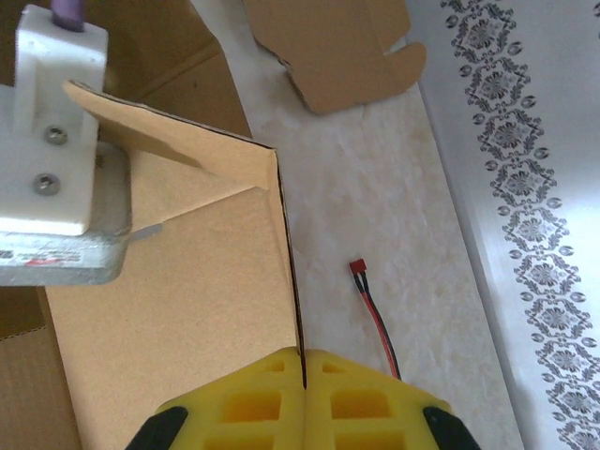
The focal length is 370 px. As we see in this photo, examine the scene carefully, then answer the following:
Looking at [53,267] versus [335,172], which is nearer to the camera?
[53,267]

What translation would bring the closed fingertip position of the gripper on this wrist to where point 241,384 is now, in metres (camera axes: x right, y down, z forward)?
(-0.012, -0.005, -0.021)

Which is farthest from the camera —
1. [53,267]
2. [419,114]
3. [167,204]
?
[419,114]

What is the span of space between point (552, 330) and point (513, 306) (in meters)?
0.05

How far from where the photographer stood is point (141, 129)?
95mm

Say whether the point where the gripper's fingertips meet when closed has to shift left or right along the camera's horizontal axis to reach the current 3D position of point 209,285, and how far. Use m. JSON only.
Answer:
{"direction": "left", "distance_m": 0.035}

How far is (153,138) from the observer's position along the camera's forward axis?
101 mm

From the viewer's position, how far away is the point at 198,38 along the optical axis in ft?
0.44

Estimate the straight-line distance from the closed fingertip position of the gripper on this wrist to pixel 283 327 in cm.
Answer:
3.6

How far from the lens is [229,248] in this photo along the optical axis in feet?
0.45

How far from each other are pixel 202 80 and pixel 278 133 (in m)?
0.18

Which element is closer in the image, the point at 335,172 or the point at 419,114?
the point at 335,172

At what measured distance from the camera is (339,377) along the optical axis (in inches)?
2.93

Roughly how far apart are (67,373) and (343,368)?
0.533ft

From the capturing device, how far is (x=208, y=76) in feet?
0.45

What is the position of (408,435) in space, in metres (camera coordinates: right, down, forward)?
(0.017, 0.032, 0.056)

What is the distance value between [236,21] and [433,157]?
0.28 metres

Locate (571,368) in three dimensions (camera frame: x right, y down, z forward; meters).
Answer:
(0.347, 0.179, 0.466)

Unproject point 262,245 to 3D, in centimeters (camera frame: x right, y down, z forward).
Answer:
(-1.3, 0.6, 13.2)

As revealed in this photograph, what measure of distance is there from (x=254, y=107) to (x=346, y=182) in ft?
0.37

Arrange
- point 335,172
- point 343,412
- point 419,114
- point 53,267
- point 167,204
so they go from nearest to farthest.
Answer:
point 343,412, point 53,267, point 167,204, point 335,172, point 419,114

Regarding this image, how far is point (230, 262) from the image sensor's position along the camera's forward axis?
0.14 metres

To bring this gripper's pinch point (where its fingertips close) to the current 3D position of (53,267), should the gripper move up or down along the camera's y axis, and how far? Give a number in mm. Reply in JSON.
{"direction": "up", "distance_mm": 26}

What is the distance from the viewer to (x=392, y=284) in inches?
14.95

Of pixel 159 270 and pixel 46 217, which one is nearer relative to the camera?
pixel 46 217

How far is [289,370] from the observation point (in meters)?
0.08

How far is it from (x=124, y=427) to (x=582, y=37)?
1.613ft
